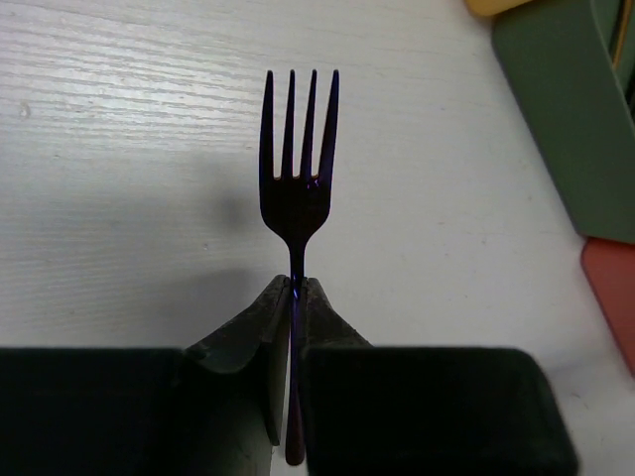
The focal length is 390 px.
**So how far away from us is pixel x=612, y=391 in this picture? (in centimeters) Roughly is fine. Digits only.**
35

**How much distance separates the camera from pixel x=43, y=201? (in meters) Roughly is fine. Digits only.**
0.16

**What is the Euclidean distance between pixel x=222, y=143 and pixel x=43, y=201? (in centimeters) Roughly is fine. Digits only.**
8

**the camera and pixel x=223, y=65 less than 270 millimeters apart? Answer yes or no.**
Yes

